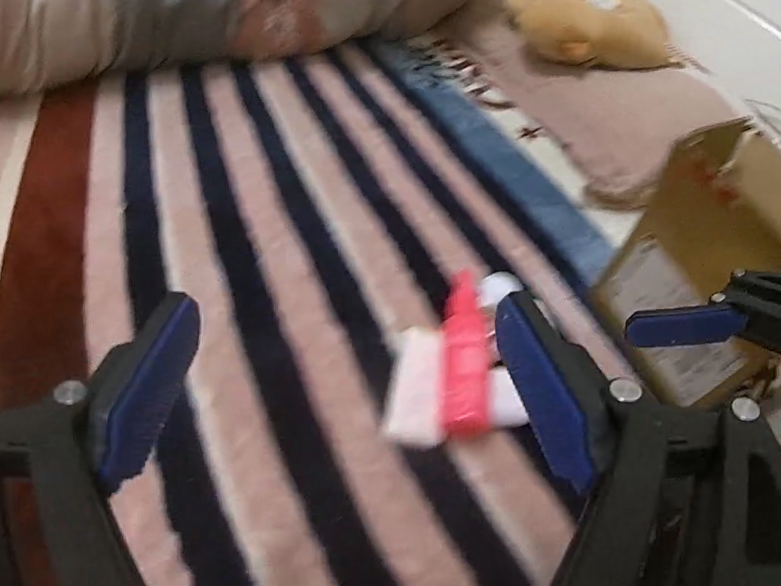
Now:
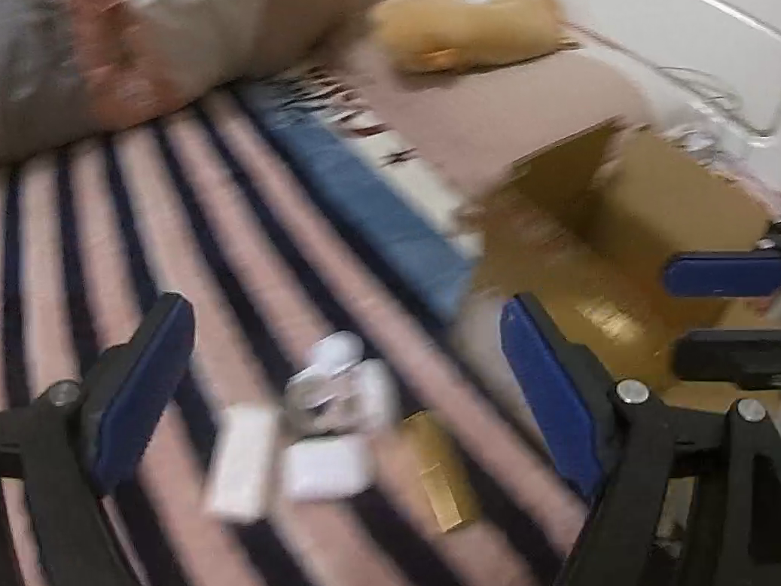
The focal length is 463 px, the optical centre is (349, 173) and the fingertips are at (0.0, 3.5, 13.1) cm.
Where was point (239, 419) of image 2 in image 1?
[414, 342]
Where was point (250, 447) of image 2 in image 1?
[430, 369]
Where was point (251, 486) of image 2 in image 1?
[435, 408]
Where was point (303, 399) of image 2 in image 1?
[481, 327]
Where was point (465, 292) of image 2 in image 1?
[601, 255]
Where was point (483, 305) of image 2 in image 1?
[625, 267]
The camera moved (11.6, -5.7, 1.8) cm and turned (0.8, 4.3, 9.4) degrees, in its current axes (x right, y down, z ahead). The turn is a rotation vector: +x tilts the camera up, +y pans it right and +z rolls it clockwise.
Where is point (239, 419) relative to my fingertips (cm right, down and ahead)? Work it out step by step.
Match in image 1: (414, 342)
Lens distortion: too large to triangulate
Depth by eye ≈ 27.9 cm
Right of the camera ≈ -7.5 cm
Down from the camera ≈ 16.8 cm
Offset = (right, down, depth) - fingertips = (-7.5, 16.8, 27.9) - (0.0, 3.5, 13.1) = (-7.5, 13.3, 14.8) cm
Between the fingers? no
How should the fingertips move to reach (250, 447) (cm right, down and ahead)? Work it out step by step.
Match in image 1: (430, 369)
Lens distortion: too large to triangulate
Depth by eye ≈ 26.0 cm
Right of the camera ≈ -6.4 cm
Down from the camera ≈ 17.9 cm
Offset = (right, down, depth) - fingertips = (-6.4, 17.9, 26.0) - (0.0, 3.5, 13.1) = (-6.4, 14.4, 12.9) cm
Between the fingers? no
